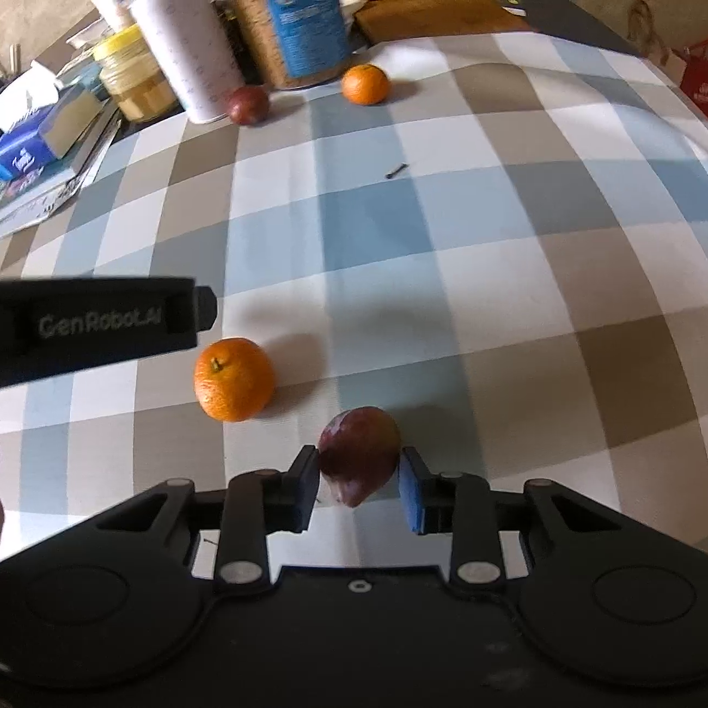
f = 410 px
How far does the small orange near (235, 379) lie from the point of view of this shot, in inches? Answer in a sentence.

From where the picture was taken, the small orange near (235, 379) is about 7.1 inches away.

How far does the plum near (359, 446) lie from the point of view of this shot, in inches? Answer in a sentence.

From where the picture was taken, the plum near (359, 446) is about 5.2 inches away.

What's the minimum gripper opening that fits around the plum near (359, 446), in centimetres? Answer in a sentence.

Width-wise, the plum near (359, 446) comes in at 3.1 centimetres.

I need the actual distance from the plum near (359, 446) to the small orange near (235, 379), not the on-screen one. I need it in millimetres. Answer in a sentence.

The real-world distance between the plum near (359, 446) and the small orange near (235, 379) is approximately 78 millimetres.

